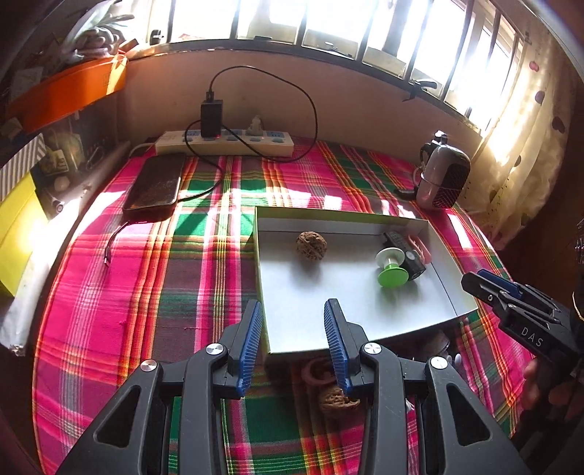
<question>Give the 3D distance separating pixel (463, 238) and pixel (409, 113).
A: 35 cm B: 74 cm</question>
<answer>A: 35 cm</answer>
<question>Which is closer: pixel (463, 238), pixel (409, 113)?
A: pixel (463, 238) B: pixel (409, 113)</question>
<answer>A: pixel (463, 238)</answer>
<question>From where the camera stands, is pixel (175, 357) or pixel (189, 93) closer?
A: pixel (175, 357) B: pixel (189, 93)</question>
<answer>A: pixel (175, 357)</answer>
<question>Tell me how far it is between pixel (189, 93) and pixel (219, 326).
A: 46 cm B: 73 cm</question>
<answer>A: 46 cm</answer>
<question>Which would the camera see as farther away: pixel (348, 61) or pixel (219, 326)?
A: pixel (348, 61) B: pixel (219, 326)</question>
<answer>A: pixel (348, 61)</answer>
<question>Camera-to-pixel (214, 217) range?
A: 53 cm B: 25 cm C: 112 cm D: 12 cm</question>
<answer>B: 25 cm</answer>
